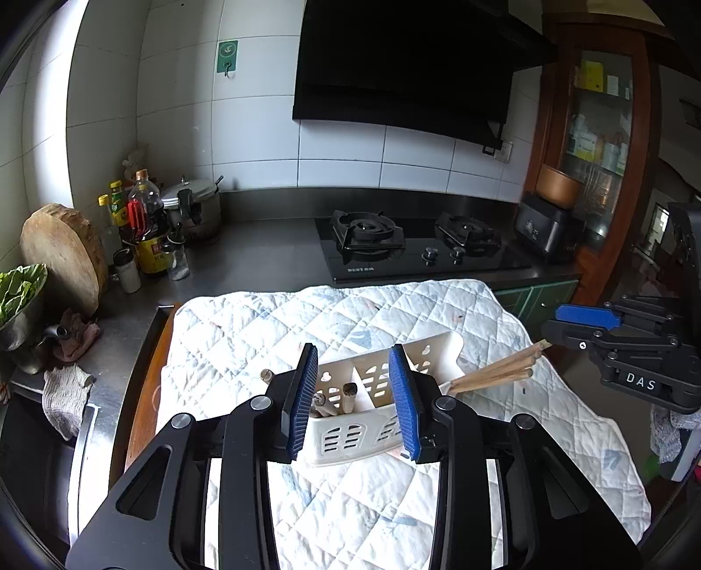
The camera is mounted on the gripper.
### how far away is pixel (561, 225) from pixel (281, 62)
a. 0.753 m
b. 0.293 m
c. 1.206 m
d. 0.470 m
c. 1.206 m

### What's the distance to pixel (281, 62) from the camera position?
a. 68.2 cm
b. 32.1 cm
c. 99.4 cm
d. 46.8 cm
a. 68.2 cm

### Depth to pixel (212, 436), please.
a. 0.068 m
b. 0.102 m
a. 0.068 m

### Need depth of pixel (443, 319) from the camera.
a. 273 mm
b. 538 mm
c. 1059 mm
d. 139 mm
b. 538 mm

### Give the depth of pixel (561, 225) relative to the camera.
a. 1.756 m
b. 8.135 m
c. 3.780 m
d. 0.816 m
d. 0.816 m

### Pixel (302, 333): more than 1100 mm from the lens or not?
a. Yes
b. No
b. No

